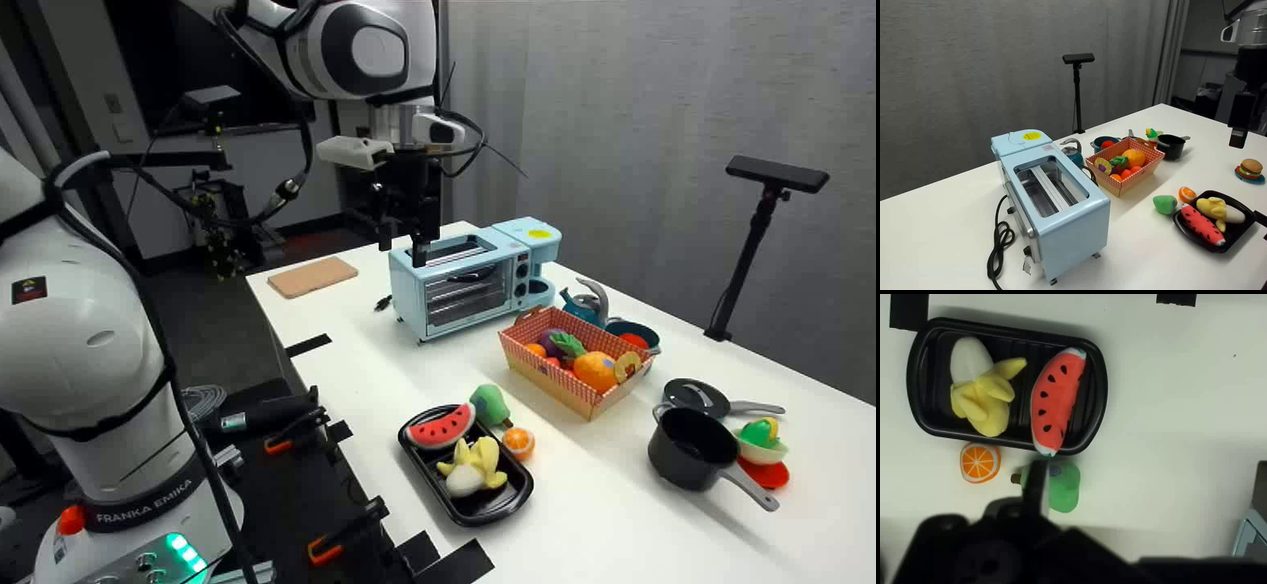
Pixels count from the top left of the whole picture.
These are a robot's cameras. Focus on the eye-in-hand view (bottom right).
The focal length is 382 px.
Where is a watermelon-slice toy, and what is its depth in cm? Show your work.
Position in the image: (1056, 400)
Endpoints: (1039, 452), (1066, 349)
Size in pixels = √((1066 − 1039)² + (452 − 349)²) = 106 px
Physical size ≈ 12.9 cm
Depth = focal length × physical size / size in pixels = 382 × 12.9 / 106 = 46.5 cm
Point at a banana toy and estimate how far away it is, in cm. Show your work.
Position in the image: (984, 392)
Endpoints: (952, 378), (1014, 397)
Size in pixels = √((1014 − 952)² + (397 − 378)²) = 65 px
Physical size ≈ 8.0 cm
Depth = focal length × physical size / size in pixels = 382 × 8.0 / 65 = 47.0 cm
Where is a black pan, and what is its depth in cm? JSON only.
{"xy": [1013, 335], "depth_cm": 47.5}
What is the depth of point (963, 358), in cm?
46.3
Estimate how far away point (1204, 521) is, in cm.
55.0
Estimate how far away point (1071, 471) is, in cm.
49.4
